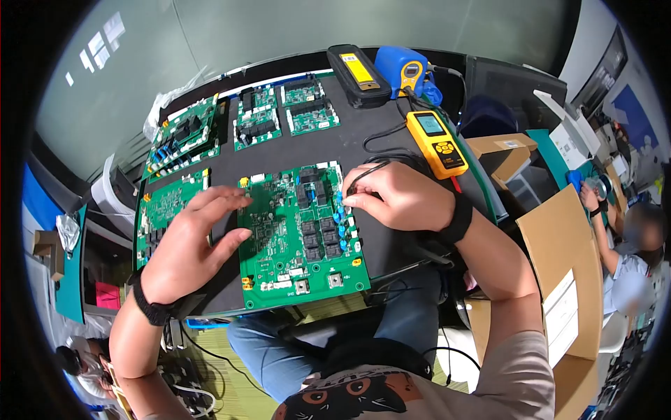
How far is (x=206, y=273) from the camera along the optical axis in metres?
0.170

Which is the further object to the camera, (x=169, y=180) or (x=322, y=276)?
(x=169, y=180)

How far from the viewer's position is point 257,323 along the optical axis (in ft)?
1.876

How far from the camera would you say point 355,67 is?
398mm

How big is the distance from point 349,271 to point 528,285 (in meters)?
0.268

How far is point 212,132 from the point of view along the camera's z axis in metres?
0.354

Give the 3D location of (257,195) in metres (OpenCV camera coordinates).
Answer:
(-0.145, -0.027, 0.313)

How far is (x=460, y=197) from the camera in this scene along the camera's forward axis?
1.133 ft

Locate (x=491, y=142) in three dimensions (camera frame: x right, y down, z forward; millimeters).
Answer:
(392, -195, 482)

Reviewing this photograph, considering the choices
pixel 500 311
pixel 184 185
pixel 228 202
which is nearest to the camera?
pixel 228 202

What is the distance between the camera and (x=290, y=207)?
309mm

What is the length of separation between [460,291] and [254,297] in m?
0.630

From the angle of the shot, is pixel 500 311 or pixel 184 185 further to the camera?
pixel 184 185

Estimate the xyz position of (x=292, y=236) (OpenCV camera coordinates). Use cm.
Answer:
(-8.2, 3.3, 29.3)

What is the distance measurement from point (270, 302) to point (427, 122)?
1.318 feet

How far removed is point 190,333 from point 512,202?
5.421 feet

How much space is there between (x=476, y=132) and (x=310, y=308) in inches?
41.37

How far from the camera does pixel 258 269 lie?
0.884ft

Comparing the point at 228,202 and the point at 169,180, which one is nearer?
the point at 228,202

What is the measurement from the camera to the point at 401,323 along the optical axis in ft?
1.774

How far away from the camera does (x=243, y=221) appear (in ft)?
0.969

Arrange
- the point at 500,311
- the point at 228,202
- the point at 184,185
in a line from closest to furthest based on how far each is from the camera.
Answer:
the point at 228,202 → the point at 500,311 → the point at 184,185

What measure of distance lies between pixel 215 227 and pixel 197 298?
13.0cm
